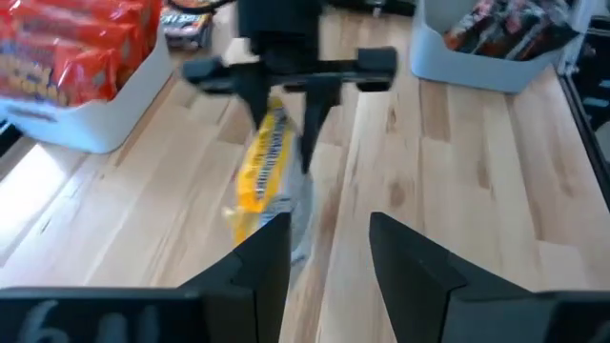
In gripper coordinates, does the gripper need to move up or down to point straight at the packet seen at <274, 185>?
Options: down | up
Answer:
down
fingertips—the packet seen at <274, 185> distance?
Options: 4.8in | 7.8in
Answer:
4.8in
